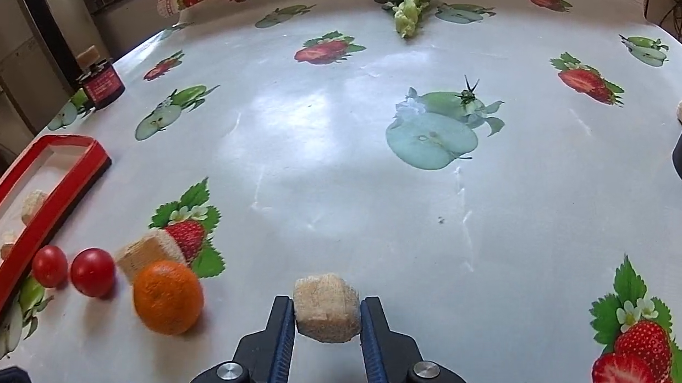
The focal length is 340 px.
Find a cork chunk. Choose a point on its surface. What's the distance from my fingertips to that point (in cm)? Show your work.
Where the fingertips would meet: pixel (327, 313), depth ≈ 12.9 cm
Cork chunk: pixel (327, 307), depth ≈ 11.3 cm
Forward = object depth - fingertip depth = 11.3 - 12.9 = -1.6 cm
Right of the fingertips ≈ 0.0 cm
Down from the fingertips ≈ -0.7 cm
Straight-line distance = sqrt(forward^2 + right^2 + down^2) = sqrt((-1.6)^2 + 0.0^2 + (-0.7)^2) = 1.7 cm
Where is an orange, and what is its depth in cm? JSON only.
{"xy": [168, 297], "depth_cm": 14.0}
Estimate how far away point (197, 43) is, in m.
0.462
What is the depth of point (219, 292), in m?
0.170
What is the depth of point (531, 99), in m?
0.218
